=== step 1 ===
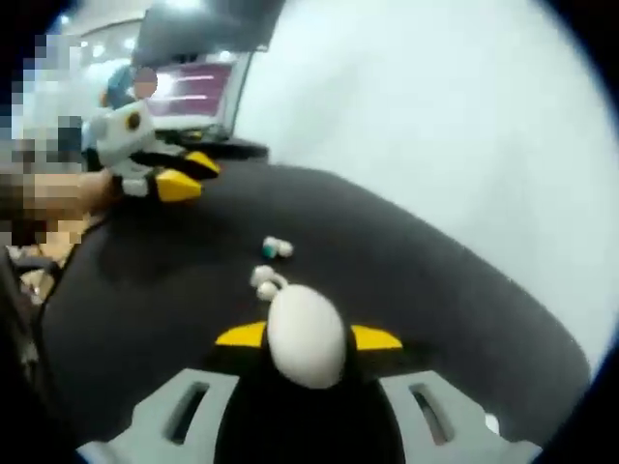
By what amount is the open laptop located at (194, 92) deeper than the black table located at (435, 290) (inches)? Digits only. 12.0
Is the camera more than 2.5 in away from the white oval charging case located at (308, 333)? yes
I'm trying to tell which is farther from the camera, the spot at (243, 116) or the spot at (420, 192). spot at (243, 116)
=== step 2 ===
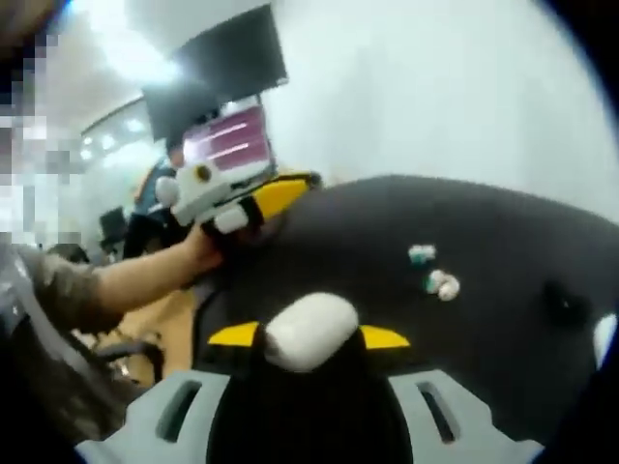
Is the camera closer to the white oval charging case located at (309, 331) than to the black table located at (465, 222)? yes
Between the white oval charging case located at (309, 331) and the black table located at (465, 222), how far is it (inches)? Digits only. 10.4
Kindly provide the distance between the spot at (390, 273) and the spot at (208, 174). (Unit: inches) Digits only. 9.2
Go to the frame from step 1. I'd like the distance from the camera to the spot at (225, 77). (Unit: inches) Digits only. 19.6
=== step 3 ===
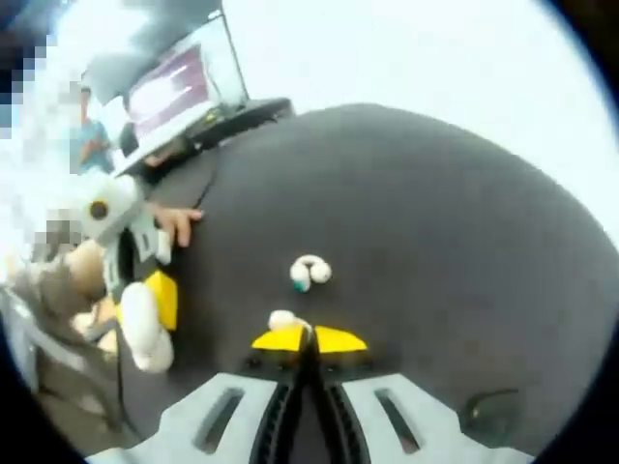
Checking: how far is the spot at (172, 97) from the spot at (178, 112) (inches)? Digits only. 2.5
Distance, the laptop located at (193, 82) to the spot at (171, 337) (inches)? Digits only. 25.3
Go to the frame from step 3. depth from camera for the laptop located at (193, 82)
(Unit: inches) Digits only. 16.1
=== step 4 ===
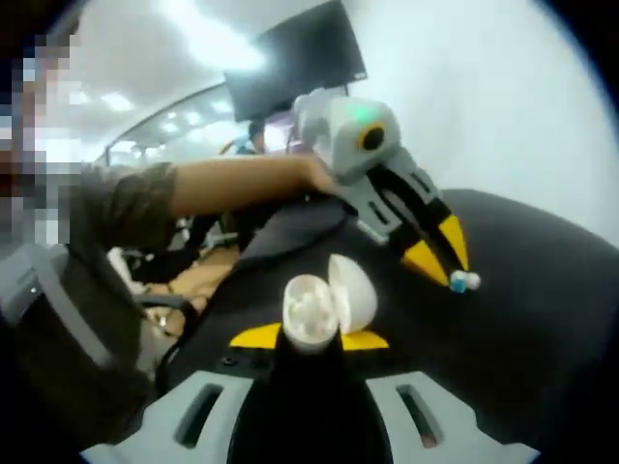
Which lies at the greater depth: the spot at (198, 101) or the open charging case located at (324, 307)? spot at (198, 101)
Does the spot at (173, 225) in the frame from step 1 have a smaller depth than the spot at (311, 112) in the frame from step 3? yes
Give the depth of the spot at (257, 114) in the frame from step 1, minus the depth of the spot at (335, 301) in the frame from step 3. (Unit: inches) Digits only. 52.2
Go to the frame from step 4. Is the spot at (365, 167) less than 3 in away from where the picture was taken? no
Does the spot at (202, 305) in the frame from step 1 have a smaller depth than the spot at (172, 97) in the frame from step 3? yes
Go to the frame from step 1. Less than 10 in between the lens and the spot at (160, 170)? yes
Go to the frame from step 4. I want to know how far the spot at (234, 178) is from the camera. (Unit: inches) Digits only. 10.2
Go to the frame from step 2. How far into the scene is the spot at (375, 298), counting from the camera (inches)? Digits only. 6.0
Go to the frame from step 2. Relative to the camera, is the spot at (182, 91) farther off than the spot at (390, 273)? yes
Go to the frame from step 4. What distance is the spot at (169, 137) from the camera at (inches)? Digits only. 94.4
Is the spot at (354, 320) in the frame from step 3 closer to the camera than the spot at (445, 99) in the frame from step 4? yes
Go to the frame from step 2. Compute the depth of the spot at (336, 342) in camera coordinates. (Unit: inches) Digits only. 3.9
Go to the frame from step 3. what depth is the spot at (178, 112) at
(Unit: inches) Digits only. 18.2
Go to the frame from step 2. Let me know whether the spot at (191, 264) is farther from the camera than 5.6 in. yes
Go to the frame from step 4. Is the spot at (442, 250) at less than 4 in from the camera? no
